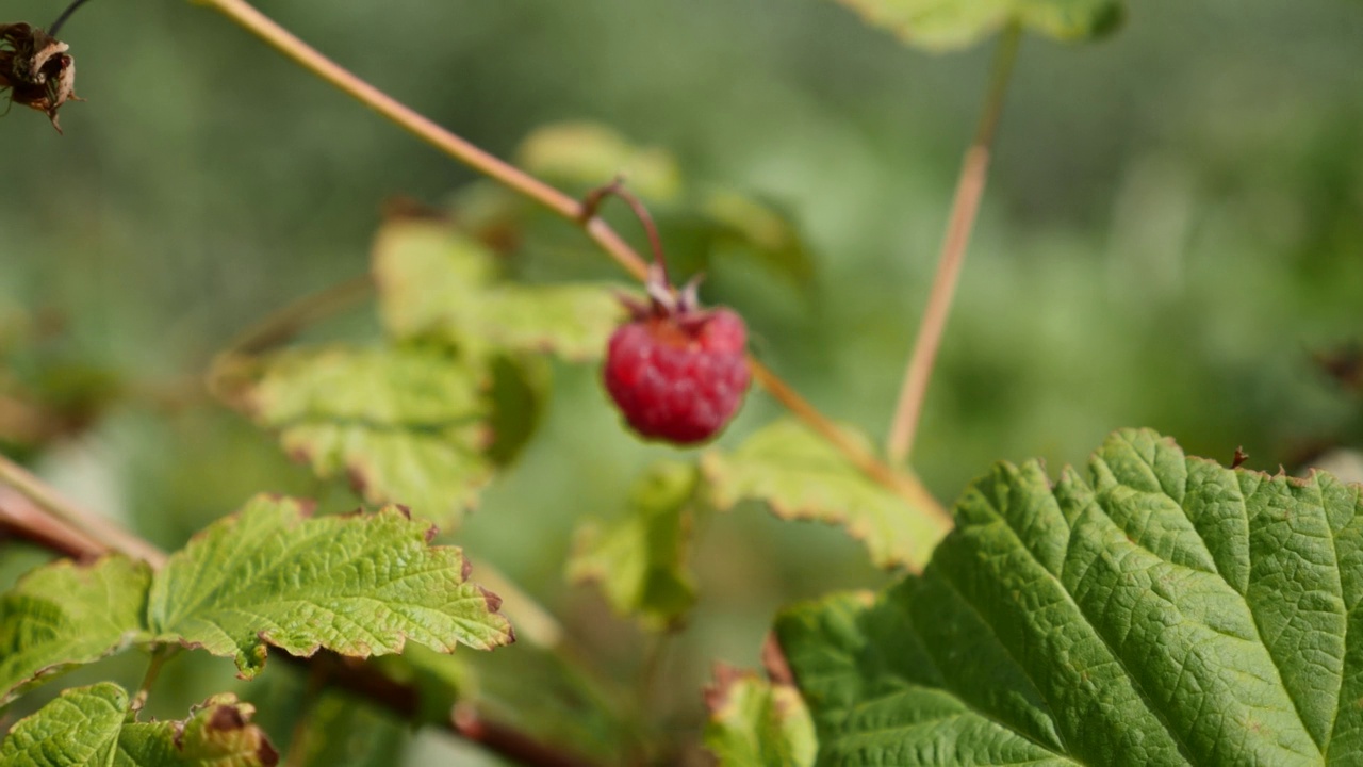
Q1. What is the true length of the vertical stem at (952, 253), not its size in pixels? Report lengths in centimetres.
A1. 6.3

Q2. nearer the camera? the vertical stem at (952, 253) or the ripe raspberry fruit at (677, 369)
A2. ripe raspberry fruit

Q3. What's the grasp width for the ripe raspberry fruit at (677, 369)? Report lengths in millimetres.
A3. 17

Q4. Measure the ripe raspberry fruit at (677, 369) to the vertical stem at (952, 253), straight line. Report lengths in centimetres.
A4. 5.6

